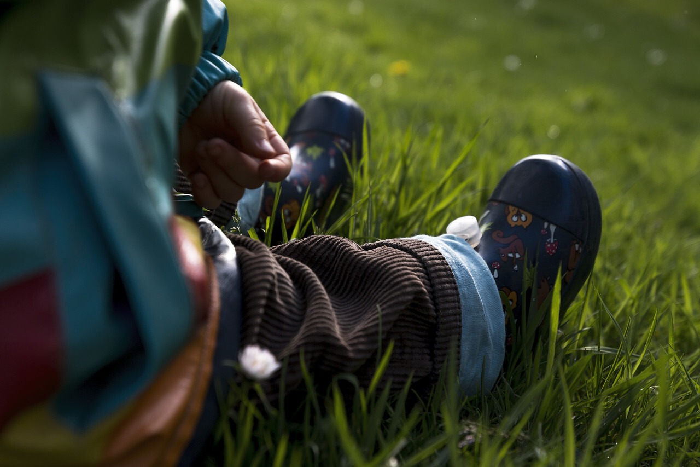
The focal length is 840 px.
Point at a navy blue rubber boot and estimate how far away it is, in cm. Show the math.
Position in the image: (540, 234)
Edges: (507, 347), (556, 155)
Size in pixels = sqrt((556 - 507)^2 + (347 - 155)^2) = 198 px
Actual size: about 13.0 cm
Distance = focal length * actual size / size in pixels = 840 * 13.0 / 198 = 55.2 cm
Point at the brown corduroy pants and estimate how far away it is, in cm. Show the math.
Position in the image: (350, 306)
Edges: (244, 294), (460, 321)
Size in pixels = sqrt((460 - 244)^2 + (321 - 294)^2) = 218 px
Actual size: about 11.4 cm
Distance = focal length * actual size / size in pixels = 840 * 11.4 / 218 = 43.9 cm
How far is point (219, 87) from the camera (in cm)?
46.2
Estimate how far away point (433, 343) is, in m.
0.458
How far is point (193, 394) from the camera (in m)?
0.358
